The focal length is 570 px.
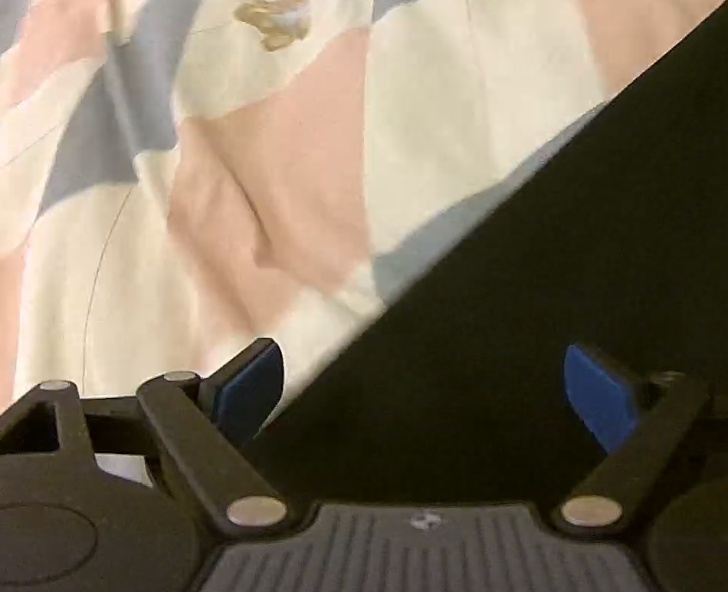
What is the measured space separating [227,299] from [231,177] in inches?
2.45

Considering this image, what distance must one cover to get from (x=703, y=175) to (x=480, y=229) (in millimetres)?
98

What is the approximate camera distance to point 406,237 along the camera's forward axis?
24.6 cm

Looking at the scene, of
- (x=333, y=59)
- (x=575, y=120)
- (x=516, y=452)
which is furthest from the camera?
(x=333, y=59)

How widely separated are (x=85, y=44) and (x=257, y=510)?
385 mm

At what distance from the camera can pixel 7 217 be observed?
30.8cm

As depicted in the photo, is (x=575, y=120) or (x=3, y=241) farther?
(x=3, y=241)

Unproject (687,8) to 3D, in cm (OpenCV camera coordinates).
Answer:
(16.9, -14.7, 23.8)

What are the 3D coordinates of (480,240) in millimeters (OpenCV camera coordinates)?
(46, -22, 225)

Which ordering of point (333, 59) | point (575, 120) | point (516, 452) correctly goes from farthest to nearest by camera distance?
point (333, 59)
point (575, 120)
point (516, 452)

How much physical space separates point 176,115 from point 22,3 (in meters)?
0.29

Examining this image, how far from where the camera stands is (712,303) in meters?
0.19

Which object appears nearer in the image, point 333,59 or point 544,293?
point 544,293

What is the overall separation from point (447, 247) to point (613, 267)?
7.0 centimetres

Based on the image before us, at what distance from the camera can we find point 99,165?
0.30 metres

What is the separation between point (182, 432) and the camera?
8.6cm

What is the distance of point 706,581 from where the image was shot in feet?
0.15

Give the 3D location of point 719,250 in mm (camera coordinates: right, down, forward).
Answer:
(140, -14, 195)

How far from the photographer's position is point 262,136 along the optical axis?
0.926 feet

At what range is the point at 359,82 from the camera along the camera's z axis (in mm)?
276

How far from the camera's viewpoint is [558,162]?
8.82 inches

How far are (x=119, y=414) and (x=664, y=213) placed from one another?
0.20 meters
